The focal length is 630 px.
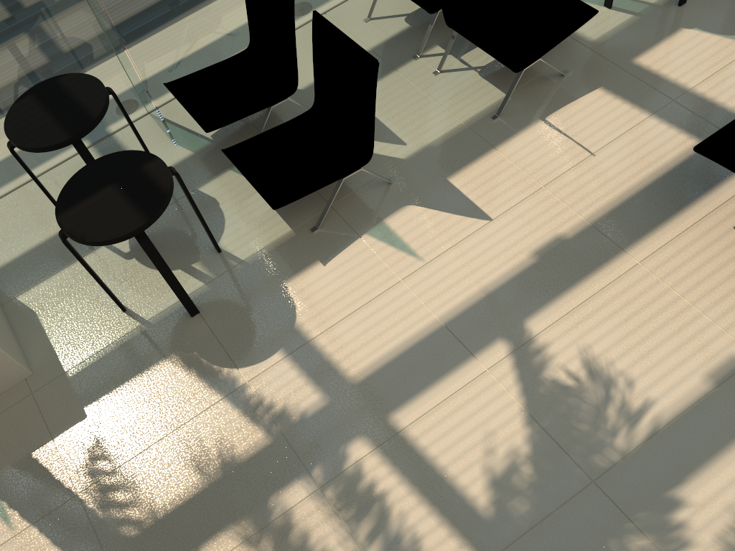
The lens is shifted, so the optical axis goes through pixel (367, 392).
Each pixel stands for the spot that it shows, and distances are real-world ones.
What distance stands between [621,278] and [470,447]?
138 cm

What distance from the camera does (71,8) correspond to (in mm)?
4188

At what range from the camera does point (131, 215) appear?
11.1ft

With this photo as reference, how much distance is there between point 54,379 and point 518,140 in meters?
3.43

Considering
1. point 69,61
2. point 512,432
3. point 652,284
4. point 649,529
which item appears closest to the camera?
point 649,529

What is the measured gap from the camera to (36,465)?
3666 mm

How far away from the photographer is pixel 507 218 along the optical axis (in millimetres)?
3967

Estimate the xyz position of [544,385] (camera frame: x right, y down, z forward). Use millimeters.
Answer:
(963, -34, 3405)

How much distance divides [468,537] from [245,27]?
4.31 metres

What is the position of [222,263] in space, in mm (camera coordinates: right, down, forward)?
(-961, -852, 4158)

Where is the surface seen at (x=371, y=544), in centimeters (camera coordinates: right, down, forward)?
(2, 77, 316)

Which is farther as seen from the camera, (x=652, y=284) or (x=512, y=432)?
(x=652, y=284)

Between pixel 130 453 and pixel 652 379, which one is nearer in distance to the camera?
pixel 652 379

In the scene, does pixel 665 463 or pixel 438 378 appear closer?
pixel 665 463

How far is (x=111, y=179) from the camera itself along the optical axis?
3.55 metres

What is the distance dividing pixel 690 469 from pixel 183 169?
3905 millimetres

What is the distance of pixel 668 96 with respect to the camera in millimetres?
4230

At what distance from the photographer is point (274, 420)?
3562 mm

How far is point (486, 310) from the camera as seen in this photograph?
3.68 metres

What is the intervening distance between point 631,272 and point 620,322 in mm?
355

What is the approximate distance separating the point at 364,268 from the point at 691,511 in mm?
2282

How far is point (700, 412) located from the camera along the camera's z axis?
321 centimetres

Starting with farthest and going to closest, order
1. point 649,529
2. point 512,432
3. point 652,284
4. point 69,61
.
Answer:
1. point 69,61
2. point 652,284
3. point 512,432
4. point 649,529
